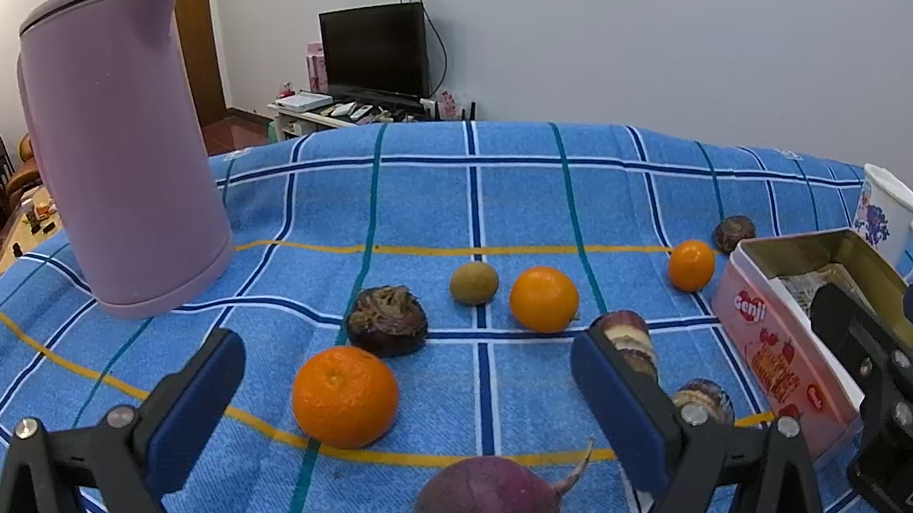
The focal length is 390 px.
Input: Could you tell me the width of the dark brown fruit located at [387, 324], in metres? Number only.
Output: 0.043
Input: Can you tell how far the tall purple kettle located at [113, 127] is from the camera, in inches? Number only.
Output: 7.3
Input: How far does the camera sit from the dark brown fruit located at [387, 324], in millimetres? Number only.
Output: 198
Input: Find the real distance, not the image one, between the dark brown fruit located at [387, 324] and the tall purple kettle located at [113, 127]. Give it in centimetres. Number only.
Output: 20.3
